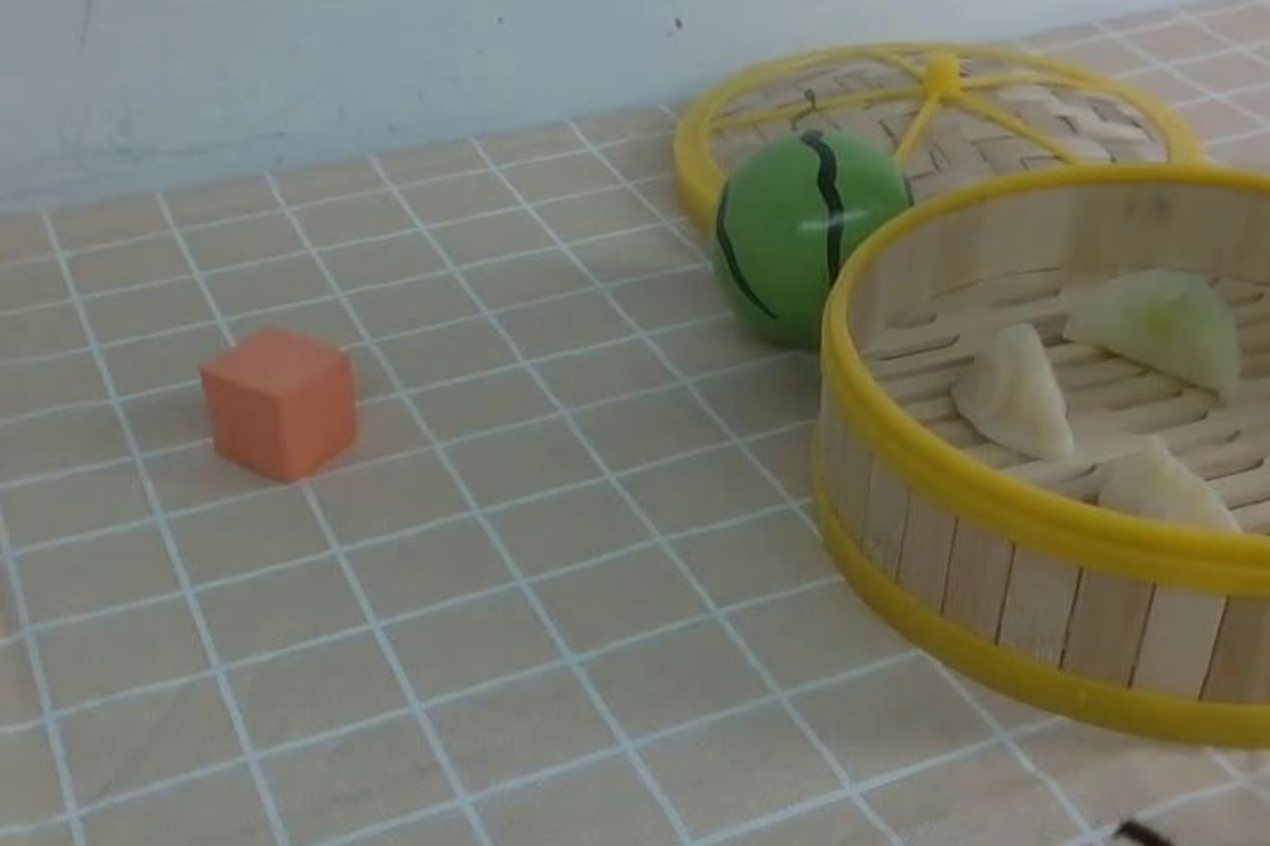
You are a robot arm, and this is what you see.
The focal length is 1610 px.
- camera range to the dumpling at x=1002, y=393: 50 cm
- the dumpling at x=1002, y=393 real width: 3 cm
